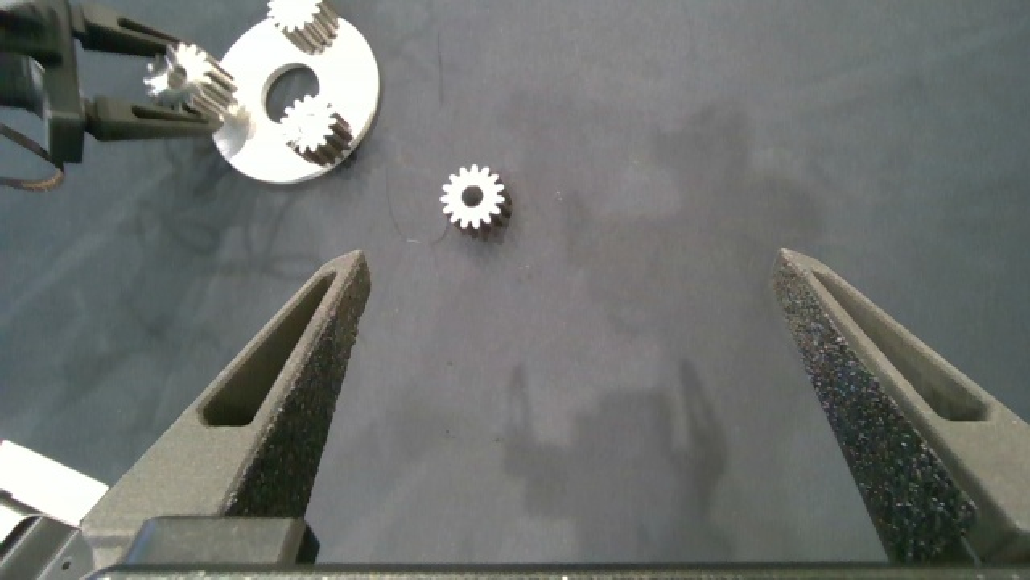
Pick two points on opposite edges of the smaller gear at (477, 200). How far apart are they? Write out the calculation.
Physical span ≈ 4.0 cm
Edge pixels: (451, 221), (500, 182)
Span in pixels = √((500 - 451)² + (221 - 182)²) = 63 px
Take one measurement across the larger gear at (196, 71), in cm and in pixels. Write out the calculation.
Physical span ≈ 4.1 cm
Edge pixels: (187, 109), (202, 50)
Span in pixels = √((202 - 187)² + (109 - 50)²) = 61 px
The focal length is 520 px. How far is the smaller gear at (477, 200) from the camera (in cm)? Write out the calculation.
Depth = focal length × physical span / span in pixels = 520 × 4.0 / 63 = 33.0 cm
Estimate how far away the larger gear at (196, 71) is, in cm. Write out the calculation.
Depth = focal length × physical span / span in pixels = 520 × 4.1 / 61 = 35.0 cm
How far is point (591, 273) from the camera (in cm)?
33.6
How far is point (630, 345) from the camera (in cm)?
32.4
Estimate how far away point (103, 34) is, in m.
0.325
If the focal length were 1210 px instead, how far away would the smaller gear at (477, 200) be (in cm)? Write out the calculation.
Depth = focal length × physical span / span in pixels = 1210 × 4.0 / 63 = 76.8 cm
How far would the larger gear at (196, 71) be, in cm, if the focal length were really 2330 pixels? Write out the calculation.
Depth = focal length × physical span / span in pixels = 2330 × 4.1 / 61 = 156.6 cm
